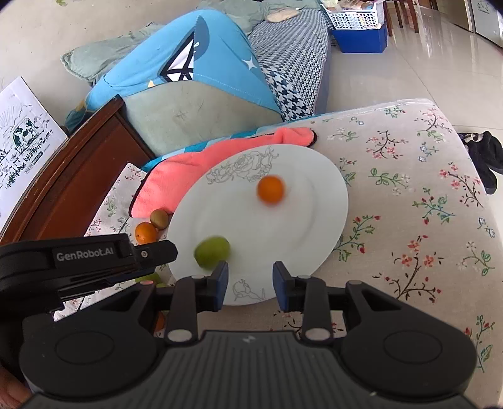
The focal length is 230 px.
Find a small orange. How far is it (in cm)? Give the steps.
Location: (271, 190)
Edges: (270, 175), (270, 205)
Apparent span = 205 - 175 = 30 px
Real span ≈ 3.2 cm
Distance = focal length * real span / apparent span = 230 * 3.2 / 30 = 24.5 cm
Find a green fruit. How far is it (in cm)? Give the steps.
Location: (211, 252)
Edges: (197, 263), (227, 241)
Apparent span = sqrt((227 - 197)^2 + (263 - 241)^2) = 37 px
Real span ≈ 3.7 cm
Distance = focal length * real span / apparent span = 230 * 3.7 / 37 = 23.0 cm
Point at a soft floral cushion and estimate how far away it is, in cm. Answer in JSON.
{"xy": [409, 194], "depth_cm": 18.7}
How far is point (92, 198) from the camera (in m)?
0.384
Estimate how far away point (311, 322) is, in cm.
6.3
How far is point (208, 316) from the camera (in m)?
0.199
